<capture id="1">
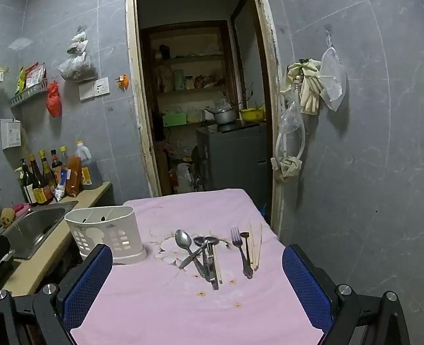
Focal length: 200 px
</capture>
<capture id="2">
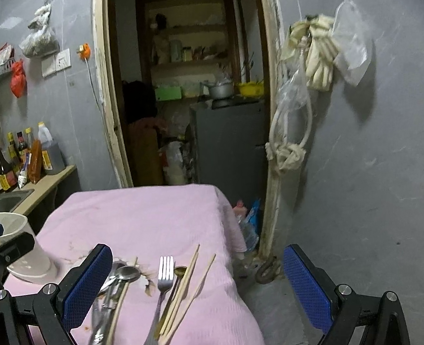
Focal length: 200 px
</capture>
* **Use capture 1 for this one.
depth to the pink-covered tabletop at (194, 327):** 25.1 centimeters.
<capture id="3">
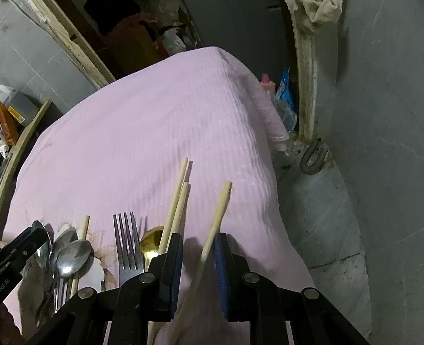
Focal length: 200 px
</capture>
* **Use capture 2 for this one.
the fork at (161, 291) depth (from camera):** 26.1 centimeters.
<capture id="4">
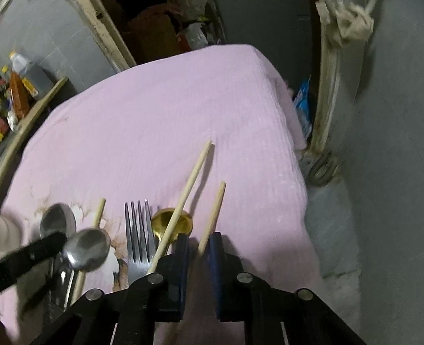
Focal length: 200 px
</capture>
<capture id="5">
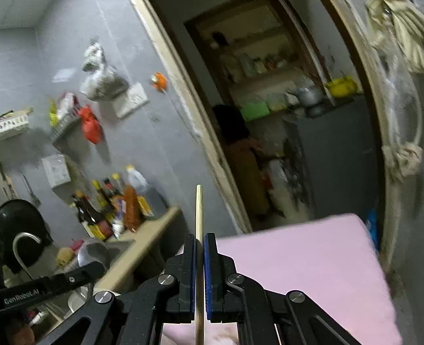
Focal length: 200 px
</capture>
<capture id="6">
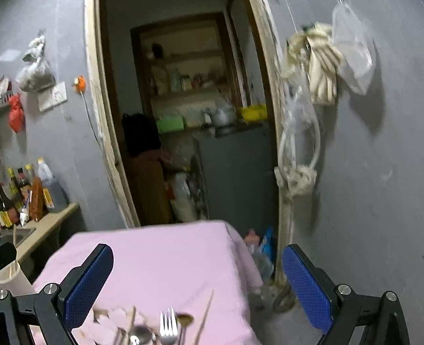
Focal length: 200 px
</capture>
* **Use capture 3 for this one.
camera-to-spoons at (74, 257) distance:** 13.5 centimeters.
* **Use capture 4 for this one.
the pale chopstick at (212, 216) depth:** 13.0 centimeters.
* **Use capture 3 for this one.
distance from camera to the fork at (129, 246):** 13.6 centimeters.
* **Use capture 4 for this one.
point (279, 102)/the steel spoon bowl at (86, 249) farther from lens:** Point (279, 102).
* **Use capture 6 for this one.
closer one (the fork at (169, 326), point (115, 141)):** The fork at (169, 326).
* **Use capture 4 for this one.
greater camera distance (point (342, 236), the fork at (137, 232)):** Point (342, 236).
